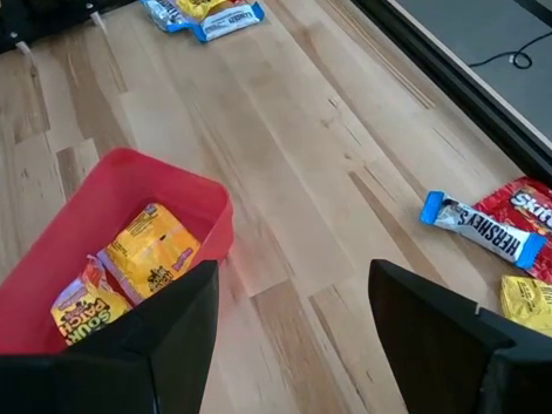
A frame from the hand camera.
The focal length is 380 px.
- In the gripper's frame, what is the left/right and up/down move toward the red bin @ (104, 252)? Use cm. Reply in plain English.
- The in-plane displacement from the gripper axis to the red bin @ (104, 252) amounts to 15.6 cm left and 10.2 cm down.
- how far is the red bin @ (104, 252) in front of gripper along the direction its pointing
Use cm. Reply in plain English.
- The fingertips would come level with the red bin @ (104, 252) after a forward move of 21.3 cm.
